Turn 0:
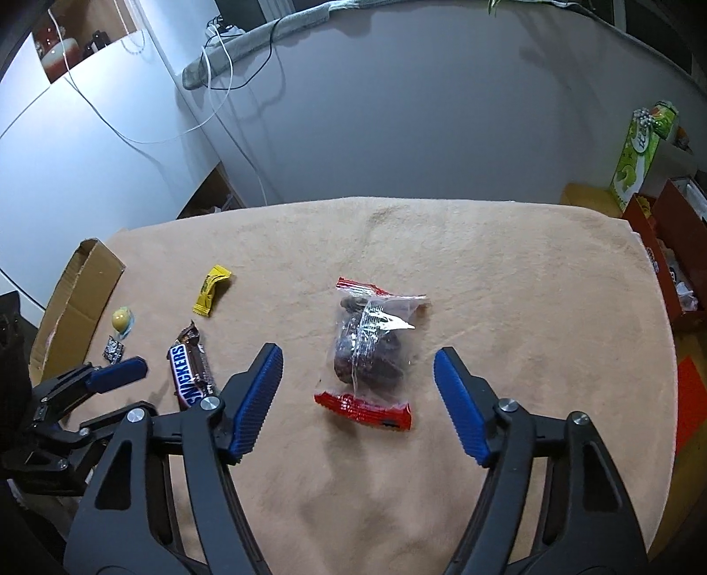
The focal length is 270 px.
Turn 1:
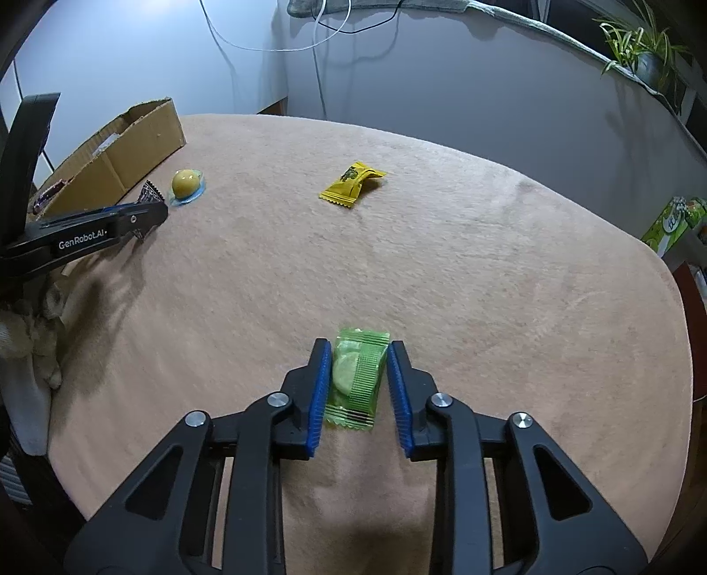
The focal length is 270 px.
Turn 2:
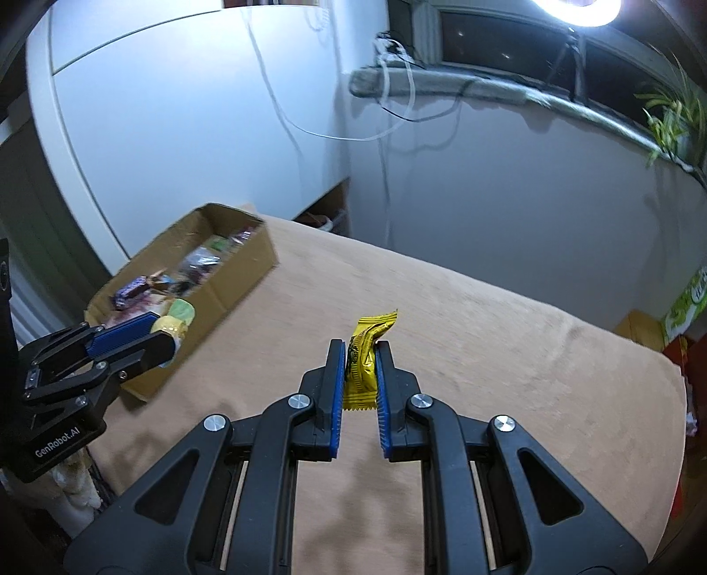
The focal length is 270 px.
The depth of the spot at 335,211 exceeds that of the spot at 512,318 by 61.1 cm.
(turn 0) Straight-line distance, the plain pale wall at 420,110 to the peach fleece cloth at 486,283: 47.2 cm.
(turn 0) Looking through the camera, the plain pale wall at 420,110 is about 47.1 cm away.
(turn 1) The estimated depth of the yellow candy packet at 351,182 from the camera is 17.6 cm.
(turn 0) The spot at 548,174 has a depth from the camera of 49.2 cm.
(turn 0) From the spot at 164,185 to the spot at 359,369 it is 68.2 cm.
